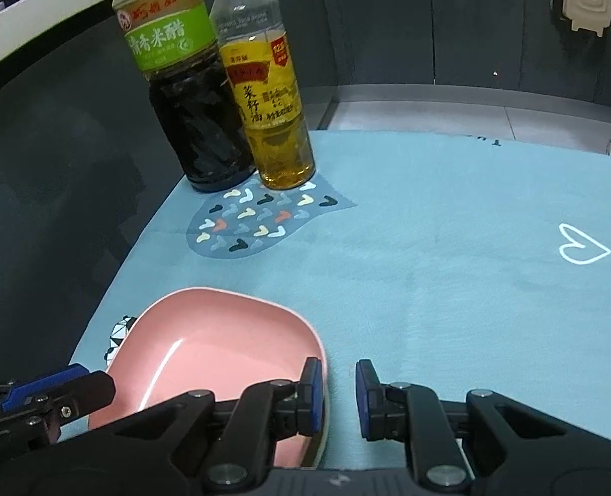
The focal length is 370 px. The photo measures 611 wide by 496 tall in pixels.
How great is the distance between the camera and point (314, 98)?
1212 mm

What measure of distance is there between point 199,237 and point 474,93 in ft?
4.575

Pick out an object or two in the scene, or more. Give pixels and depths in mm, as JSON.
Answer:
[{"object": "yellow oil bottle", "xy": [268, 89], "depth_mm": 279}, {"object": "dark vinegar bottle", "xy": [188, 94], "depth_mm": 303}]

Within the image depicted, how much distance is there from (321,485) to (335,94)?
1583 mm

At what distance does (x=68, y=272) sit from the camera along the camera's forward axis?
38.9 centimetres

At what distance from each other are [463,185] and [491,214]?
42mm

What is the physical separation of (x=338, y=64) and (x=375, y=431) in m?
1.537

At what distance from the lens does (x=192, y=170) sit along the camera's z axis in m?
0.361

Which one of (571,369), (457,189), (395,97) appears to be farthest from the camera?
(395,97)

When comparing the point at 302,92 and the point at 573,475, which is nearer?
the point at 573,475

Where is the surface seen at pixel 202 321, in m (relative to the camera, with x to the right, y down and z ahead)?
(-0.065, 0.045, 0.227)

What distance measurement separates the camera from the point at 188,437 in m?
0.068

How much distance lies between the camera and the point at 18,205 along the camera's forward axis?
12.39 inches

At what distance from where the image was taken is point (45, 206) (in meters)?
0.352

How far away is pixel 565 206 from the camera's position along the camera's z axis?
27.0 centimetres

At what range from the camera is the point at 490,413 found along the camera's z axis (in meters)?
0.071

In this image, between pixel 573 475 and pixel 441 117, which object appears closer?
pixel 573 475

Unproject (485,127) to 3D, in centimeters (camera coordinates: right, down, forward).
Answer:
(67.0, -47.0, 125.1)
